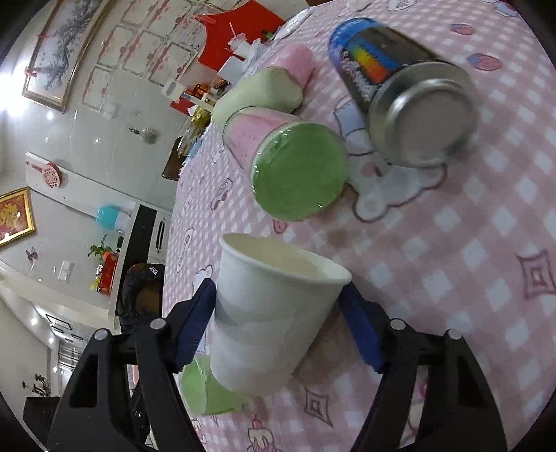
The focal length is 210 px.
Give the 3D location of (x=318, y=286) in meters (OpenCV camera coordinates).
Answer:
(0.017, 0.024, 0.082)

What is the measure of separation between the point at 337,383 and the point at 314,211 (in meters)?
0.111

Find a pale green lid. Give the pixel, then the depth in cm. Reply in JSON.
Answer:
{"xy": [257, 94], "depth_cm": 19.7}

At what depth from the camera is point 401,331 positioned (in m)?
0.067

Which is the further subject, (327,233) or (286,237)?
(286,237)

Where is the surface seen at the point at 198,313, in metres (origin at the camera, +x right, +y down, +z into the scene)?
(-0.035, 0.039, 0.088)

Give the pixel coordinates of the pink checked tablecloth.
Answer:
(468, 261)

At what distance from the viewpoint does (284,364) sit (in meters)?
0.096

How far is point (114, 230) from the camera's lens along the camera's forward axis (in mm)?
1269

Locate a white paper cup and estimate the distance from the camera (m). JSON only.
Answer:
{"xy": [267, 313], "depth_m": 0.084}

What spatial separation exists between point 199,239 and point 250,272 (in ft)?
0.929

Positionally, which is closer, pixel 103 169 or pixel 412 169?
pixel 412 169

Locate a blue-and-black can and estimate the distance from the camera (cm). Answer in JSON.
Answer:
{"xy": [403, 83], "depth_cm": 5.6}

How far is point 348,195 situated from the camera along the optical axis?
0.140 m

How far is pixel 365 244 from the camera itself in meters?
0.118

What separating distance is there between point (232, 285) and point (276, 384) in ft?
0.228

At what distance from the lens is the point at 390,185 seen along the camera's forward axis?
4.58 inches

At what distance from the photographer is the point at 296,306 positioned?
0.274 ft

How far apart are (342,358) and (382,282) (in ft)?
0.161

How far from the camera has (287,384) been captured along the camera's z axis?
0.122 meters

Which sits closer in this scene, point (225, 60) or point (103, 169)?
point (225, 60)
